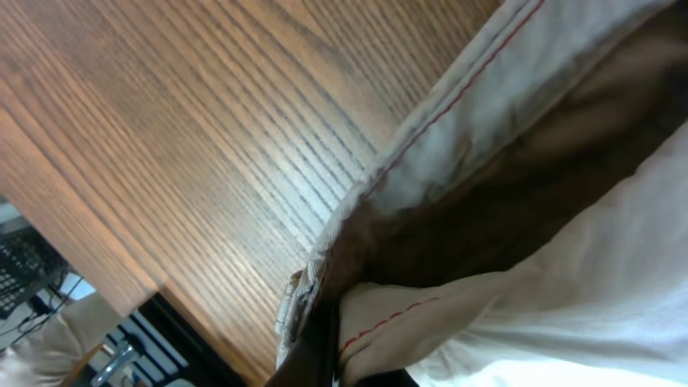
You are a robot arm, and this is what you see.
Report the depth value at the surface at (387, 19). Use inches. Reply in plain English. Answer: Its depth is about 5 inches.
Measure how far the surface at (464, 242) and the surface at (269, 31) are from each other. Use inches. Reply in plain English. Answer: About 5 inches apart.
Depth of the surface at (632, 260) from the viewer in inches? Reply in plain English. Answer: I'd say 5 inches.
I'm trying to figure out if the surface at (590, 211) or the surface at (350, 148) is closer to the camera. Which? Reply in plain English. Answer: The nearer one is the surface at (590, 211).
I'd like the distance from the camera to the surface at (645, 311). Use inches. Reply in plain English. Answer: Roughly 5 inches.
The surface at (464, 242) — depth in inches? Reply in plain English. Answer: Its depth is about 6 inches.
